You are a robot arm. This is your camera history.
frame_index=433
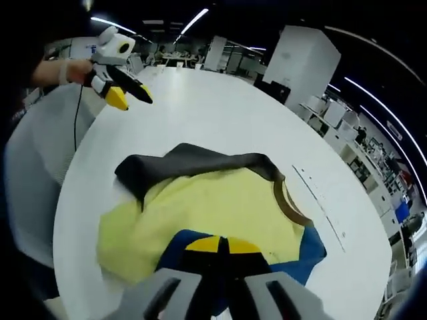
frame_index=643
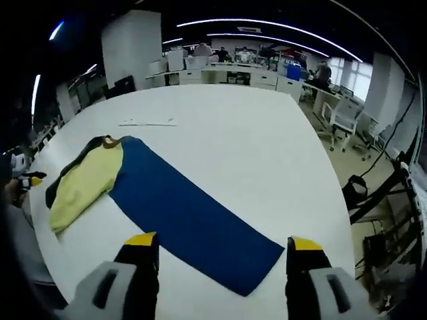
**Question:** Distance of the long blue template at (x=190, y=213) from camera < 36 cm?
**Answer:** yes

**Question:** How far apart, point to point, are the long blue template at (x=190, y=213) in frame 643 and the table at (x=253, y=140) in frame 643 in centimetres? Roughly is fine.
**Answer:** 24 cm

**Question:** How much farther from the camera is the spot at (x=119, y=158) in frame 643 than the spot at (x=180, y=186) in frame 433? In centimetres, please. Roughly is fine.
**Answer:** 10 cm

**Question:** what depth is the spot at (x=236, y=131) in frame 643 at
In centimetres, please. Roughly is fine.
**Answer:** 37 cm

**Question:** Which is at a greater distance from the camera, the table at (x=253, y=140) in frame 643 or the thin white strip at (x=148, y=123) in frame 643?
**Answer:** the thin white strip

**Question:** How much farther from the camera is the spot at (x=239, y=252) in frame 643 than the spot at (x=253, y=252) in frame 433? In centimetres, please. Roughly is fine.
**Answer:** 8 cm

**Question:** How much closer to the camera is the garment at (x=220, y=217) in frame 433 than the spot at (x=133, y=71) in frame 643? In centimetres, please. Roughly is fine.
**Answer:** 155 cm

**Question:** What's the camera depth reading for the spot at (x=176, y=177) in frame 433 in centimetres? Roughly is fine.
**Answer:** 19 cm

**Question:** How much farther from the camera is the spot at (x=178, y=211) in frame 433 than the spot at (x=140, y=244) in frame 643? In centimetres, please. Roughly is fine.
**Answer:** 9 cm

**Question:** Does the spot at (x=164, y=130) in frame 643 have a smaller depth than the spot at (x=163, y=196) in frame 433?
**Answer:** no

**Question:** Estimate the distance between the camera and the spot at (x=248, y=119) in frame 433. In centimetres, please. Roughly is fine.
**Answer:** 51 cm

